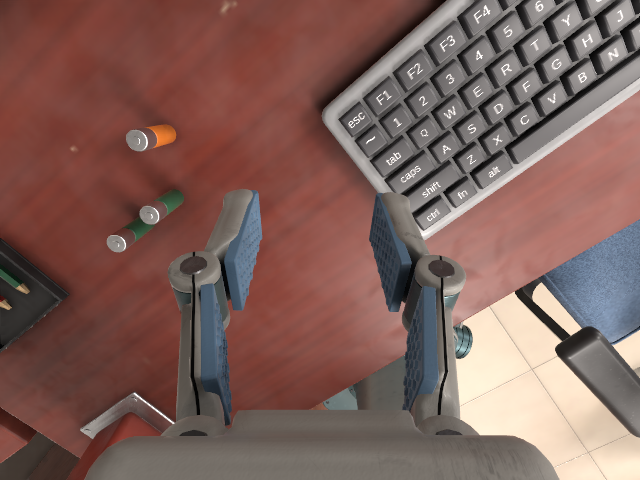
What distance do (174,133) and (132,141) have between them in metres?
0.047

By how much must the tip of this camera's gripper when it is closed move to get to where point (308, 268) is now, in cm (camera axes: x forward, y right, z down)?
(17.2, -0.9, 2.8)

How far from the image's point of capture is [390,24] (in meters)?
0.236

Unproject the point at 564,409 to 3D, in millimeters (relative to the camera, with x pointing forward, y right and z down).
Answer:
(1403, 1013, 702)

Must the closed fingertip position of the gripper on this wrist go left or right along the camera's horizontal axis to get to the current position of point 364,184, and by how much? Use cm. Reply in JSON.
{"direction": "right", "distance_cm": 3.8}

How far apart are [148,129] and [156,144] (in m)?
0.011

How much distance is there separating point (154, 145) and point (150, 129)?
0.034 feet

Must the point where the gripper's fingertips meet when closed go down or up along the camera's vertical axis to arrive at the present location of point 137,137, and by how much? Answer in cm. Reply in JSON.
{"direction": "up", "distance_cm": 6.2}

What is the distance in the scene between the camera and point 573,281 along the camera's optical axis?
633 millimetres

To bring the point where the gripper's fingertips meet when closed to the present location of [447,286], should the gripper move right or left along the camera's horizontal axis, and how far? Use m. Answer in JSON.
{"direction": "right", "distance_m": 0.038}

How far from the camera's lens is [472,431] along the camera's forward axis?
0.066 m

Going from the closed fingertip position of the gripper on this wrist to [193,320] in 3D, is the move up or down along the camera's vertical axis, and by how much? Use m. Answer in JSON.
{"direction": "down", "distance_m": 0.023}

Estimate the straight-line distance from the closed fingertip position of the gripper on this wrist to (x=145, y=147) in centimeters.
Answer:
15.0

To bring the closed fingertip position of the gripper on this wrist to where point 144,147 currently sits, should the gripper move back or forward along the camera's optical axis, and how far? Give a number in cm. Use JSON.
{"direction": "forward", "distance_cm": 8.2}

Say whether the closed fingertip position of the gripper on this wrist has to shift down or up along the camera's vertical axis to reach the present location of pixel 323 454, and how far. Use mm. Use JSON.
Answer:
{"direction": "down", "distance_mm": 34}

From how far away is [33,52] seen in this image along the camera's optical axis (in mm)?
240

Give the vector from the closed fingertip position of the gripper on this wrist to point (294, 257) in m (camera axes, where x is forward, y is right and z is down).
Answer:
(0.167, -0.022, 0.018)

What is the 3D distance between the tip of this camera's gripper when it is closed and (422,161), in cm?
14.8

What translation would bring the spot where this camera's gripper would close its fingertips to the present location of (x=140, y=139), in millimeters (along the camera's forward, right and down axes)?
(80, -113, -62)

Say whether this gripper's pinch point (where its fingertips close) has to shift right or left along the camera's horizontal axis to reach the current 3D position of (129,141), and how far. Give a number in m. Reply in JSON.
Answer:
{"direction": "left", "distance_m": 0.121}
